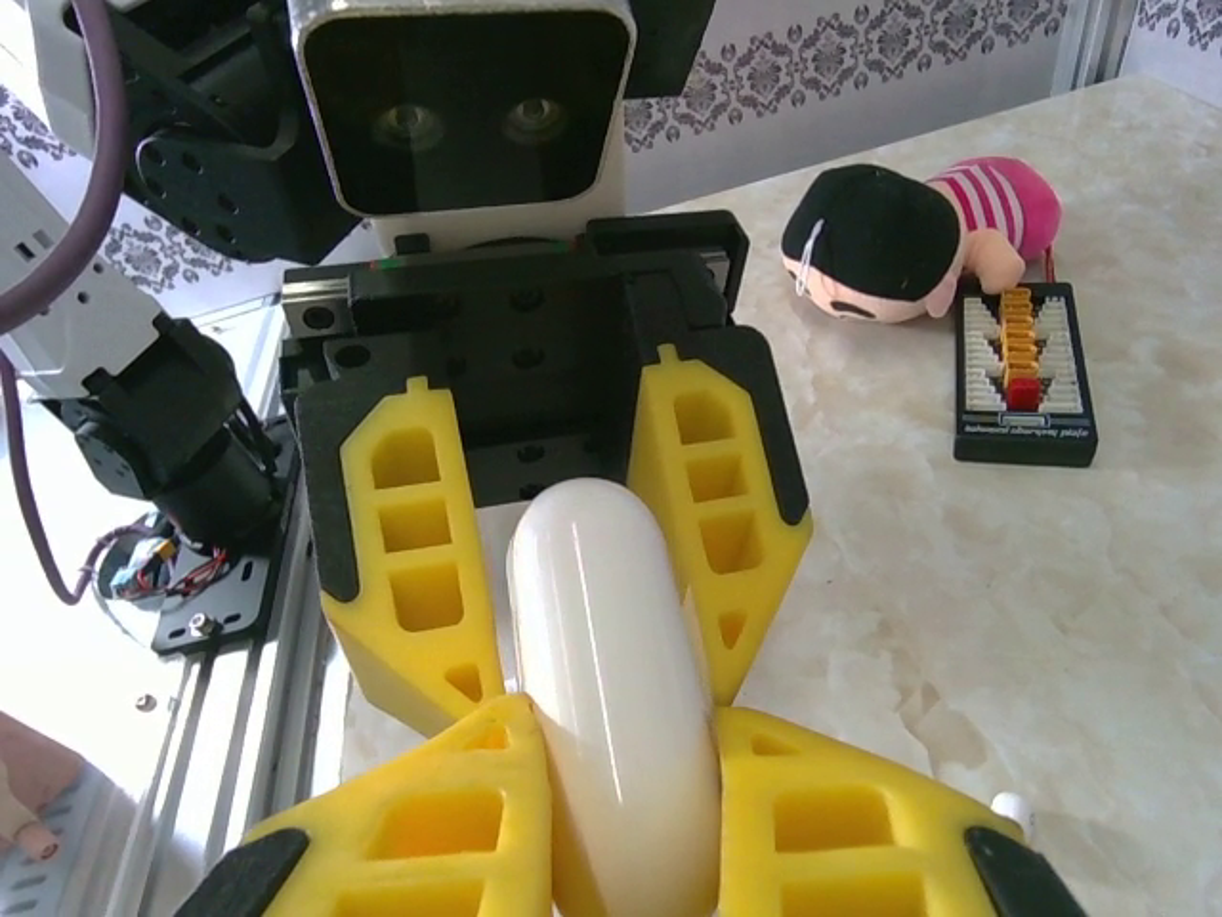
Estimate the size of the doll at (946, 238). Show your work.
Actual size ~ 17.4 cm
Endpoints: (781, 248), (1054, 233)
Size in the image = sqrt((1054 - 781)**2 + (248 - 233)**2) = 273 px
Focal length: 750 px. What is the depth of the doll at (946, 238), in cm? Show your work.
Depth = focal length * actual size / size in the image = 750 * 17.4 / 273 = 47.8 cm
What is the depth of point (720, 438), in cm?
14.0
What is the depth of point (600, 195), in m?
0.154
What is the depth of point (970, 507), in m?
0.391
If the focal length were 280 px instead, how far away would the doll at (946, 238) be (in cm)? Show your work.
Depth = focal length * actual size / size in the image = 280 * 17.4 / 273 = 17.8 cm
